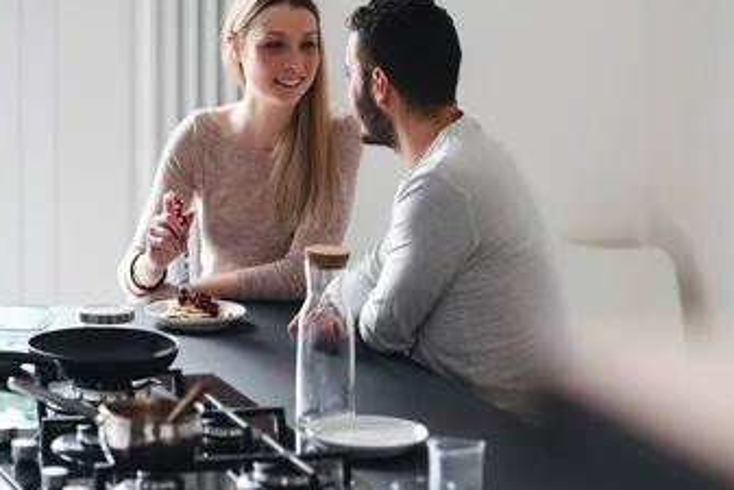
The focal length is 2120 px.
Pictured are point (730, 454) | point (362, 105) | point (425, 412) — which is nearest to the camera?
point (425, 412)

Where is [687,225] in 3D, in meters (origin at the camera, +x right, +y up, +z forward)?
(0.82, 0.05, 5.41)

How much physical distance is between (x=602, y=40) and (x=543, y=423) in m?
2.10

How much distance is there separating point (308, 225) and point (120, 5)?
102 cm

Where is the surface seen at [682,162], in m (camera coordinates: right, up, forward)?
(0.81, 0.21, 5.43)

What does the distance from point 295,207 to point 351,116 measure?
0.78 ft

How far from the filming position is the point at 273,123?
4.42m

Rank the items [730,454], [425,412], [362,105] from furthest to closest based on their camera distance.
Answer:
[730,454] > [362,105] > [425,412]

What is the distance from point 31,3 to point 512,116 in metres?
1.28

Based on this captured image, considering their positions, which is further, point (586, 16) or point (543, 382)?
point (586, 16)

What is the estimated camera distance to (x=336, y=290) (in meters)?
3.16

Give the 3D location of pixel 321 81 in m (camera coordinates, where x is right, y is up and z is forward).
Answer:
(-0.09, 0.34, 4.38)

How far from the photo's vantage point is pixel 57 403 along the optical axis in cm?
295

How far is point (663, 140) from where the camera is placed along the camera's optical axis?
5.52 metres

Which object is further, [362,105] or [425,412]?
[362,105]

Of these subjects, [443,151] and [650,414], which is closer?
[443,151]

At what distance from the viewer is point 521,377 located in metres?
3.58

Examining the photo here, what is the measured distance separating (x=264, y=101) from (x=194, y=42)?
0.68 meters

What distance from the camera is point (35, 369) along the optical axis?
11.2 ft

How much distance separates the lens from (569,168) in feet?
18.1

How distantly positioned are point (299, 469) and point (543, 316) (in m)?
0.94

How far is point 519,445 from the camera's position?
3.01 m

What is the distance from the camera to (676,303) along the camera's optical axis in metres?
5.29
